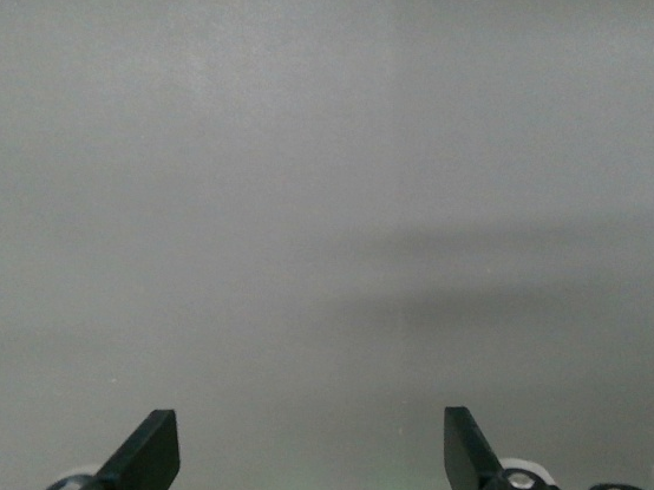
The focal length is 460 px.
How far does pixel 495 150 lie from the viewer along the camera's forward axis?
513 mm

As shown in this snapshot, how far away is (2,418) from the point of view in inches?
24.35

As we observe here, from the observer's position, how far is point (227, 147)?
52.2cm

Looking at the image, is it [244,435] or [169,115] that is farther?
[244,435]

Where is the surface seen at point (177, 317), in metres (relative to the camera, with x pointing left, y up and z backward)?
(0.187, -0.091, -0.575)

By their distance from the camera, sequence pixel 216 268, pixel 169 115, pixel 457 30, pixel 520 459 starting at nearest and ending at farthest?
pixel 457 30 → pixel 169 115 → pixel 216 268 → pixel 520 459

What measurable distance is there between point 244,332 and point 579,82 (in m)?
0.482

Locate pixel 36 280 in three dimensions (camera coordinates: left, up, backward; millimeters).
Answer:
(358, -44, -568)

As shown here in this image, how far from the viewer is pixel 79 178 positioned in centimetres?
53.6

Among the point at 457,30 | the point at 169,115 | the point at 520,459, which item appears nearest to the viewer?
the point at 457,30

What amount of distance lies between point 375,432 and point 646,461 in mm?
383

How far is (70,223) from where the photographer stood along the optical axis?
549 mm

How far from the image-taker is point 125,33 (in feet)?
1.628

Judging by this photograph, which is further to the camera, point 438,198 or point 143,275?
point 143,275

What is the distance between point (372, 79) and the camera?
19.66 inches

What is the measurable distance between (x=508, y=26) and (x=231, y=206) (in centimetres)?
35.7

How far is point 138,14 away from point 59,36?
0.291ft

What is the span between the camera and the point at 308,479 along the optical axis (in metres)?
0.630

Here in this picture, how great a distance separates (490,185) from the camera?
0.523 meters

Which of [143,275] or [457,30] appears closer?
[457,30]

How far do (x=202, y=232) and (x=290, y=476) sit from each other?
0.363 metres

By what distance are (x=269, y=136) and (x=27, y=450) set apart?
548 millimetres

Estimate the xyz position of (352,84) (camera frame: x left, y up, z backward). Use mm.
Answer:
(-28, 173, -501)
